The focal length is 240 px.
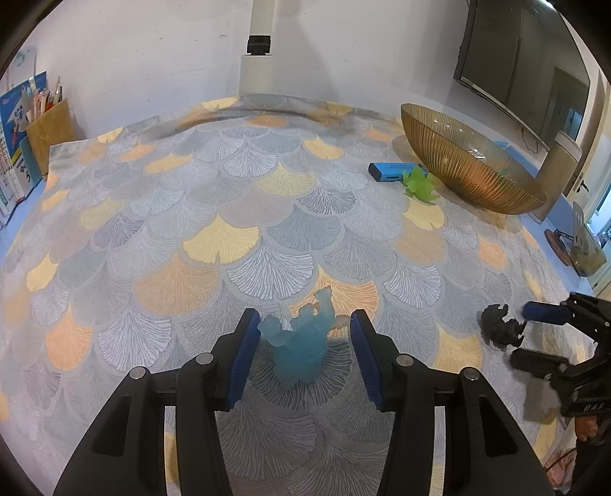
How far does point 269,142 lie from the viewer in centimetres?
24.5

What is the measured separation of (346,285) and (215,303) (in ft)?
0.274

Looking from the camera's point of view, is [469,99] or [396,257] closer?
[396,257]

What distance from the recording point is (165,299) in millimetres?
128

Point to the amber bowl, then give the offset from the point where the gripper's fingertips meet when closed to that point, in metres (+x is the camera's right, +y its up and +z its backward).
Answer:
(470, 168), offset (0.176, 0.127, -0.058)

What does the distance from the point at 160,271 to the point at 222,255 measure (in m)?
0.047

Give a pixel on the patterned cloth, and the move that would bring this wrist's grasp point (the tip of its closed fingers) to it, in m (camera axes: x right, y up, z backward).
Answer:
[229,191], offset (-0.065, 0.093, -0.068)

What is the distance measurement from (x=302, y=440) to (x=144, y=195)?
23.4cm

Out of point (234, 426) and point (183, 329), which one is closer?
point (234, 426)

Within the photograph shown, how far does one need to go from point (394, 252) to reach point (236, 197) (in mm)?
139

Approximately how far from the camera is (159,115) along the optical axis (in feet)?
0.806

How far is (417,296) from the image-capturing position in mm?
151

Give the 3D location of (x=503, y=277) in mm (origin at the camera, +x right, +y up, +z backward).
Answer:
(206, -22, -176)

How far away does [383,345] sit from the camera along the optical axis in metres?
0.095

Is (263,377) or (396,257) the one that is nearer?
(263,377)

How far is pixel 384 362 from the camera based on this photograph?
84 millimetres

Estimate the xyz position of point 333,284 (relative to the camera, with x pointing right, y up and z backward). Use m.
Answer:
(0.020, -0.018, -0.152)

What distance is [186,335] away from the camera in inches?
4.58

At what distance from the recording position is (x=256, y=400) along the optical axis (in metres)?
0.100
